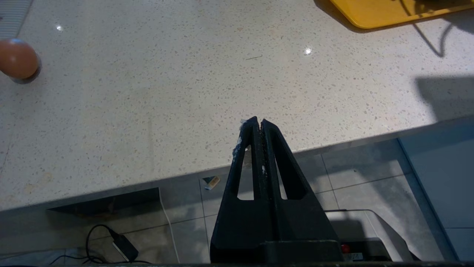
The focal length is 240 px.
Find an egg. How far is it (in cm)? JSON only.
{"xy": [18, 58], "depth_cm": 31.7}
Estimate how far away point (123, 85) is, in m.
0.334
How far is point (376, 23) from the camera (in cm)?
37.4
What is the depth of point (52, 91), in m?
0.331
